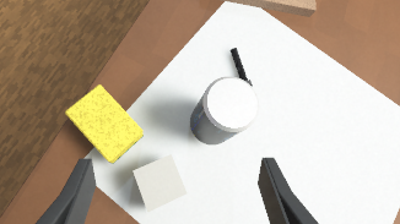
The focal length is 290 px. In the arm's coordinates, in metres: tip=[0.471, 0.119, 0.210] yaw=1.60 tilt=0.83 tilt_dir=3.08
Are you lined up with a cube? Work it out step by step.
Cube: at (159, 182)
Where the gripper would land if lowered vertically: (162, 178)
Offset right in the picture ≈ -0.002 m
Offset up in the picture ≈ -0.005 m
Picture right, in the arm's axes = (cos(yaw), sin(yaw)) = (cos(1.60), sin(1.60)) = (-0.029, 1.000)
Picture up, in the arm's axes = (-sin(yaw), cos(yaw)) = (-1.000, -0.029)
Move = offset right × picture right + offset up × picture up = -0.002 × (-0.029, 1.000) + (-0.005) × (-1.000, -0.029) = (0.005, -0.002) m
Goal = tip + move = (0.471, 0.119) + (0.005, -0.002) = (0.476, 0.117) m
Distance to move = √(0.005² + (-0.002)²) = 0.005 m
Lined up (within 0.02 m)? 0.005 < 0.02, so yes
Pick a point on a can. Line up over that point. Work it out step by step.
Can: at (223, 110)
Where the gripper would land if lowered vertically: (162, 178)
Offset right in the picture ≈ 0.065 m
Offset up in the picture ≈ 0.069 m
Picture right, in the arm's axes = (cos(yaw), sin(yaw)) = (cos(1.60), sin(1.60)) = (-0.029, 1.000)
Picture up, in the arm's axes = (-sin(yaw), cos(yaw)) = (-1.000, -0.029)
Move = offset right × picture right + offset up × picture up = 0.065 × (-0.029, 1.000) + 0.069 × (-1.000, -0.029) = (-0.071, 0.063) m
Goal = tip + move = (0.471, 0.119) + (-0.071, 0.063) = (0.400, 0.182) m
Distance to move = √((-0.071)² + 0.063²) = 0.095 m
Already lined up (within 0.02 m)? 0.095 ≥ 0.02, so no
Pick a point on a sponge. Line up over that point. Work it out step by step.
Sponge: at (105, 123)
Where the gripper would land if lowered vertically: (162, 178)
Offset right in the picture ≈ -0.075 m
Offset up in the picture ≈ 0.069 m
Picture right, in the arm's axes = (cos(yaw), sin(yaw)) = (cos(1.60), sin(1.60)) = (-0.029, 1.000)
Picture up, in the arm's axes = (-sin(yaw), cos(yaw)) = (-1.000, -0.029)
Move = offset right × picture right + offset up × picture up = -0.075 × (-0.029, 1.000) + 0.069 × (-1.000, -0.029) = (-0.067, -0.077) m
Goal = tip + move = (0.471, 0.119) + (-0.067, -0.077) = (0.404, 0.042) m
Distance to move = √((-0.067)² + (-0.077)²) = 0.102 m
Already lined up (within 0.02 m)? 0.102 ≥ 0.02, so no
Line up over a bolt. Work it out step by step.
Bolt: at (240, 67)
Where the gripper would land if lowered vertically: (162, 178)
Offset right in the picture ≈ 0.123 m
Offset up in the picture ≈ 0.169 m
Picture right, in the arm's axes = (cos(yaw), sin(yaw)) = (cos(1.60), sin(1.60)) = (-0.029, 1.000)
Picture up, in the arm's axes = (-sin(yaw), cos(yaw)) = (-1.000, -0.029)
Move = offset right × picture right + offset up × picture up = 0.123 × (-0.029, 1.000) + 0.169 × (-1.000, -0.029) = (-0.173, 0.118) m
Goal = tip + move = (0.471, 0.119) + (-0.173, 0.118) = (0.298, 0.237) m
Distance to move = √((-0.173)² + 0.118²) = 0.209 m
Already lined up (within 0.02 m)? 0.209 ≥ 0.02, so no
